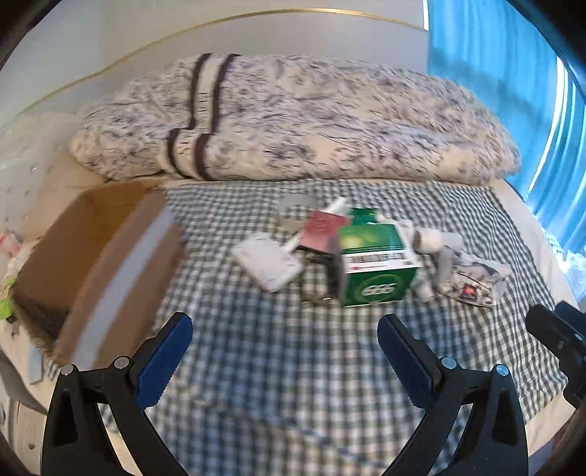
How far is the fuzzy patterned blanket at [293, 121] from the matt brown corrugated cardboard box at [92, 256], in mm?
594 millimetres.
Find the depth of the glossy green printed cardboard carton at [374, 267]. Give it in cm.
23.5 centimetres.
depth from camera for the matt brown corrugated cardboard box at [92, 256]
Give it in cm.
33.4 centimetres.
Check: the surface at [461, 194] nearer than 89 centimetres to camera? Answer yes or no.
Yes.
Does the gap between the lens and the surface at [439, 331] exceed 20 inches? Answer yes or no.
No.
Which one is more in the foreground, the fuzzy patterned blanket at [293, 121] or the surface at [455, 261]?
The surface at [455, 261].
